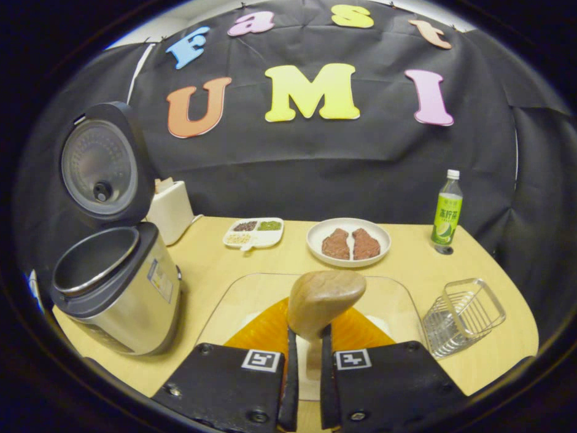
**Question:** How much farther off is the spot at x=237, y=212 than the spot at x=362, y=119?
**Answer:** 8.0 inches

**Question:** How much farther off is the spot at x=196, y=184 than the spot at x=397, y=140?
**Answer:** 6.6 inches

**Question:** Range to the spot at x=267, y=120?
**Answer:** 26.5 inches

**Question:** what is distance of the spot at x=288, y=226 to the camera
**Answer:** 23.8 inches

